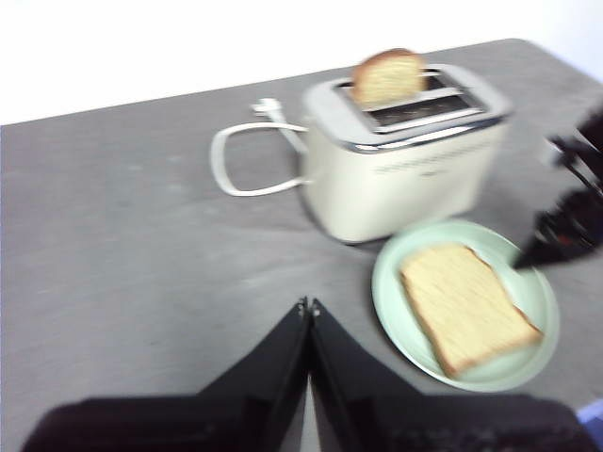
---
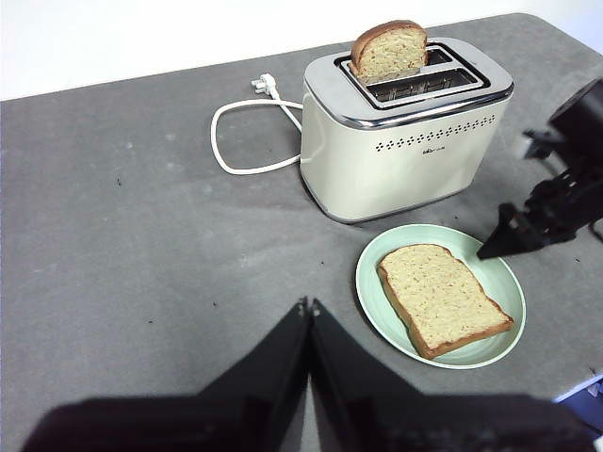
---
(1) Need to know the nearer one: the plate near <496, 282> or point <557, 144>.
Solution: point <557, 144>
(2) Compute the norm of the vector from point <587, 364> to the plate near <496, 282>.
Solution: 0.129 metres
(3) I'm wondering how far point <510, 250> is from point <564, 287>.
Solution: 0.116 metres
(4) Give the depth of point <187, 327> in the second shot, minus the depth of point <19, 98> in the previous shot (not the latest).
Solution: -0.248 metres
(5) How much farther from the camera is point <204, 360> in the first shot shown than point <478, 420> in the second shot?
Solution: 0.433 metres
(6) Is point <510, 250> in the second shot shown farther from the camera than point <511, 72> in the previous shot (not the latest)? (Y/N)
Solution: N
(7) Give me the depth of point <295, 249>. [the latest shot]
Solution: 0.573 metres
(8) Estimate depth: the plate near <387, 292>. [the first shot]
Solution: 0.543 metres
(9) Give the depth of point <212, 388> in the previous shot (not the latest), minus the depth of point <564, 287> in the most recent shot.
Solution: -0.471 metres
